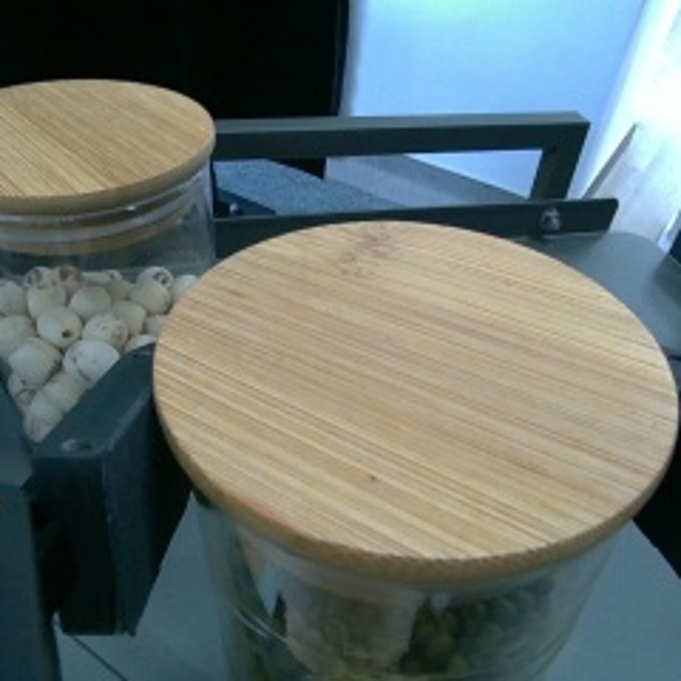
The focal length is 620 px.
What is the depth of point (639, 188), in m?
1.908
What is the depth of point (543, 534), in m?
0.052
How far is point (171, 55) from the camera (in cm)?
135.3
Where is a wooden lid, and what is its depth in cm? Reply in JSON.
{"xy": [415, 390], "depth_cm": 6.4}
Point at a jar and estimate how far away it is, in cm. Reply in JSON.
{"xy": [61, 163], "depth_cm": 12.9}
